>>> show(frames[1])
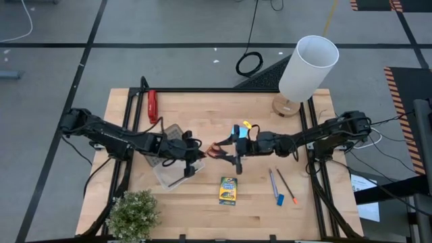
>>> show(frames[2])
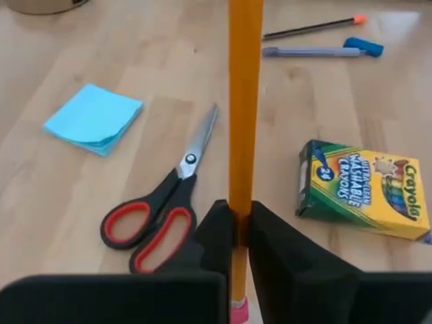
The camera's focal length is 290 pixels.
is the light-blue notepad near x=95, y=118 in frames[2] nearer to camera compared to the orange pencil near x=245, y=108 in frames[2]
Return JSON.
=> {"value": false}
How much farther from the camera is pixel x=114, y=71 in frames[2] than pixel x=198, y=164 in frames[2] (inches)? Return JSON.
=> {"value_in": 3.0}
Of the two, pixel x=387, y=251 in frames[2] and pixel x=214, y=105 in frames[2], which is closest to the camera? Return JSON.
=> {"value": "pixel x=387, y=251 in frames[2]"}
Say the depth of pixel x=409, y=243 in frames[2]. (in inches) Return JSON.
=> {"value_in": 9.9}
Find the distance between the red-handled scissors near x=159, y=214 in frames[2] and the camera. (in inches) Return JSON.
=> {"value_in": 10.0}
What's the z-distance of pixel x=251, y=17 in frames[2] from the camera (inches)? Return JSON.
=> {"value_in": 2.6}
